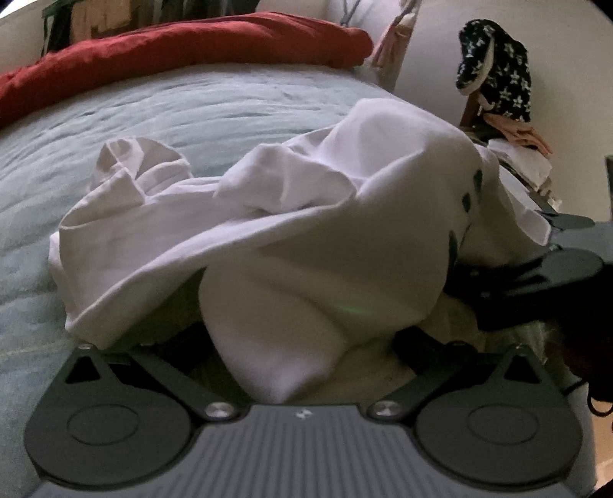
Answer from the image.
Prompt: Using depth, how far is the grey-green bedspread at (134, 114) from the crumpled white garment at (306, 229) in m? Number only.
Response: 0.369

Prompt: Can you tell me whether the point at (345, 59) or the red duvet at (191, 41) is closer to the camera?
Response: red duvet at (191, 41)

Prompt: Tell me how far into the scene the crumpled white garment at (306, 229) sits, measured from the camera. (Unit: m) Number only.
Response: 0.089

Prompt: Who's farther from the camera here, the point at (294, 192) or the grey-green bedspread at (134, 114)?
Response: grey-green bedspread at (134, 114)

